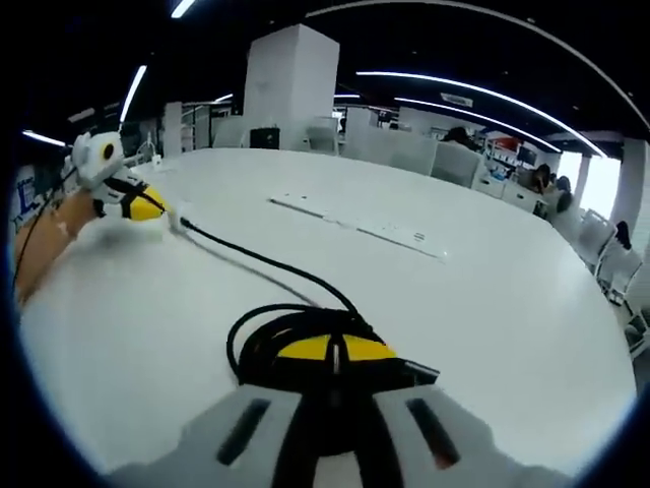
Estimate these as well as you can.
What's the depth of the coil @ (259, 336) in this frame? [m] Answer in a sentence. Answer: It's roughly 0.133 m from the lens.
Which is nearest the camera out of the small white charger adapter @ (175, 217) and the white round table @ (508, 305)? Answer in a sentence. Answer: It's the white round table.
How far does the camera sit from the long flat white strip @ (355, 227)? [m] Tell me briefly. Answer: Somewhere near 0.291 m.
Estimate the distance between the camera and point (466, 322). [m] Tell me briefly. Answer: Roughly 0.151 m from the viewpoint.
Would you say point (264, 122) lies more than 6 m from where the camera is? Answer yes or no. Answer: No
Can you tell how far point (176, 353) is from the camera? [m] Tell me briefly. Answer: Roughly 0.103 m from the viewpoint.
Which of these two is further from the camera: point (321, 268), point (194, 178)? Answer in a sentence. Answer: My answer is point (194, 178).
What's the camera's distance to point (183, 377)? [m] Answer in a sentence. Answer: The depth is 0.090 m.
